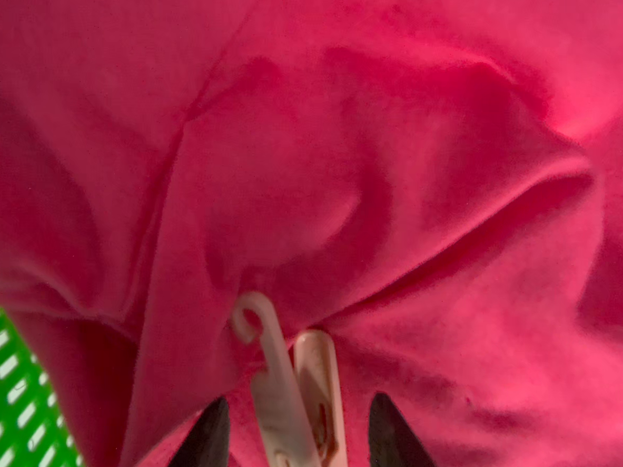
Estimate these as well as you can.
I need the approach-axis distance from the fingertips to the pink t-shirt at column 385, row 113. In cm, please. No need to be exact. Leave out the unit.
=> 2
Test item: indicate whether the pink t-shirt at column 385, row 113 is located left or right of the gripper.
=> right
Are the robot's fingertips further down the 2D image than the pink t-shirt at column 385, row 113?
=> yes
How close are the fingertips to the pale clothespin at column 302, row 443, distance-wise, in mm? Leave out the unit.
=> 8
